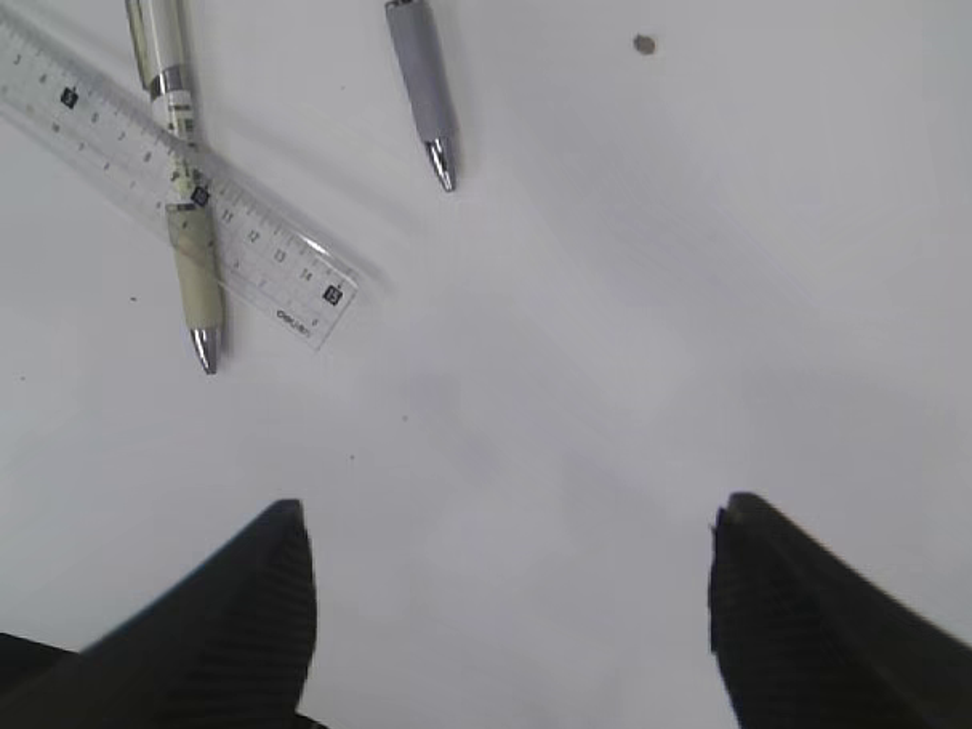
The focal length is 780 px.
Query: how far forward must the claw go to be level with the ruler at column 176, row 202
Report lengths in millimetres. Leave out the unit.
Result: 143
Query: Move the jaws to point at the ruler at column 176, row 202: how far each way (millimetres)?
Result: left: 99, up: 15
